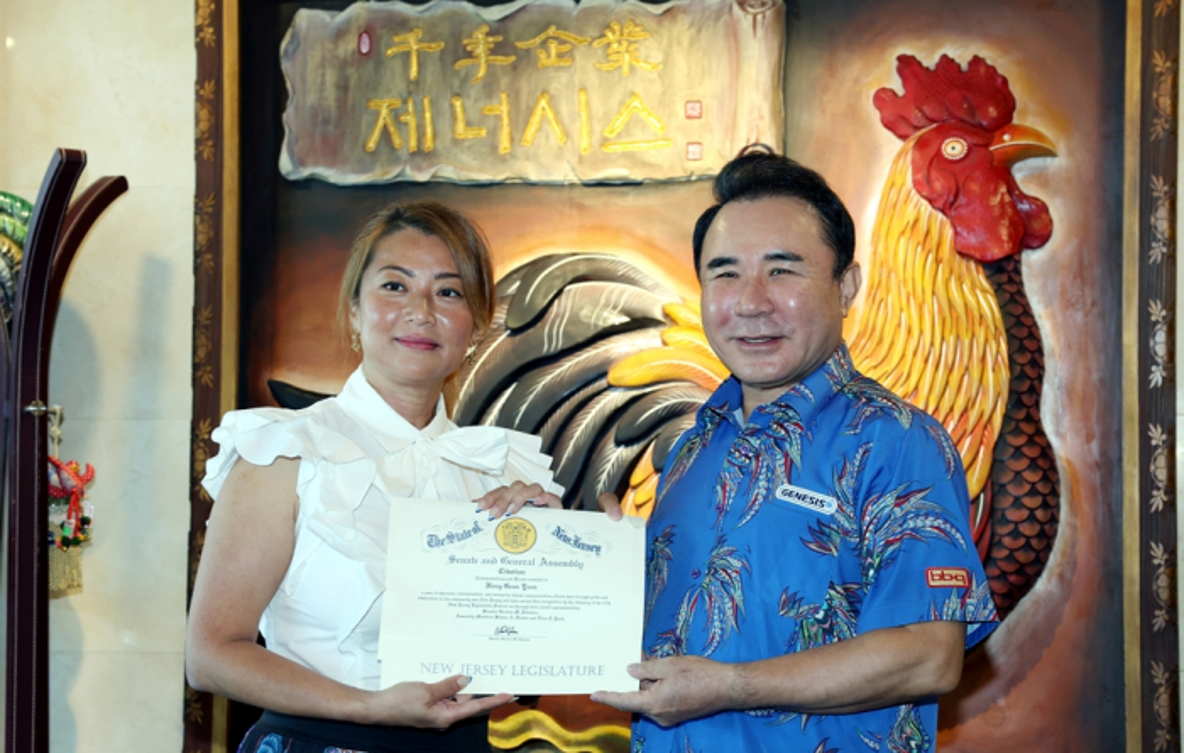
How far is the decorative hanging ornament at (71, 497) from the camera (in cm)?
301.2
